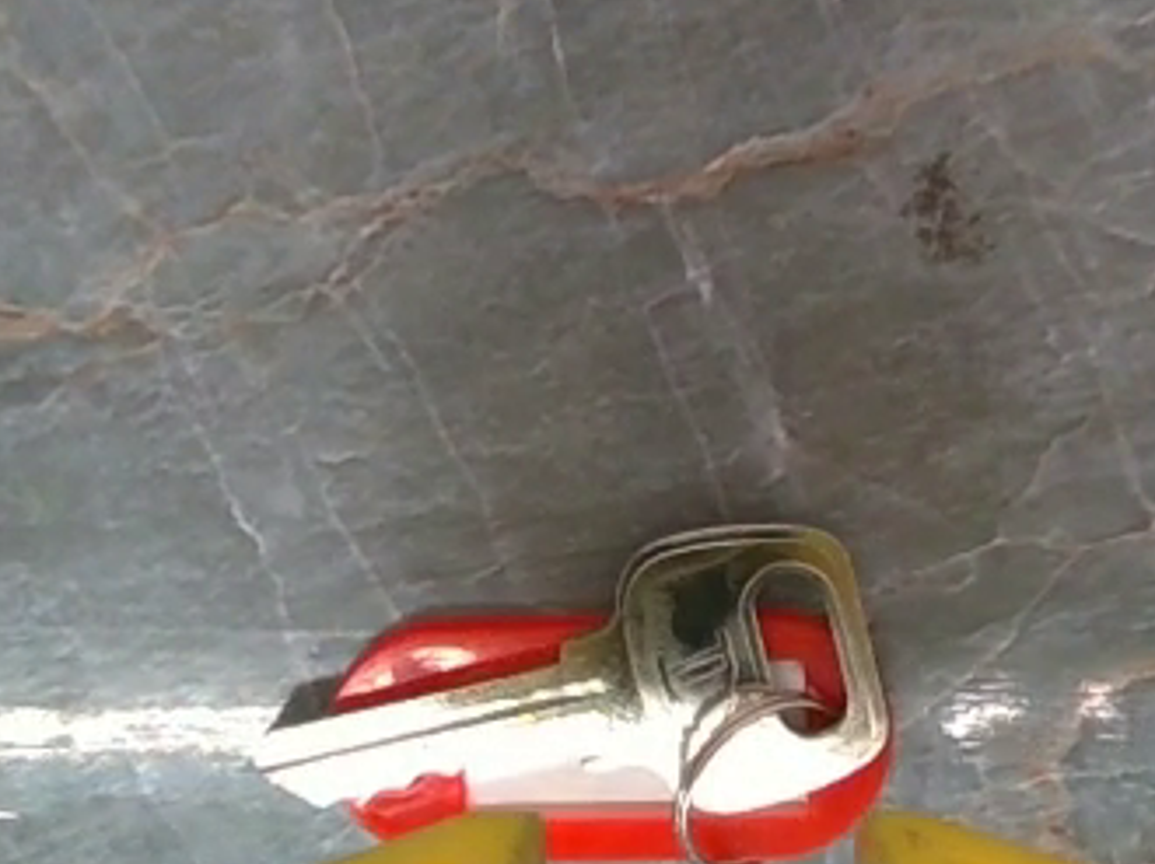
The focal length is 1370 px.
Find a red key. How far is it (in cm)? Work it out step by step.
Location: (565, 739)
Opposite edges: (327, 807), (877, 657)
Size in pixels = sqrt((877 - 327)^2 + (807 - 657)^2) = 570 px
Physical size: about 5.1 cm
Distance from the camera = focal length * physical size / size in pixels = 1370 * 5.1 / 570 = 12.3 cm
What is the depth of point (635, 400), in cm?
11.3
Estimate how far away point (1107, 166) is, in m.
0.109
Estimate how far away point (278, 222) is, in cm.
11.0
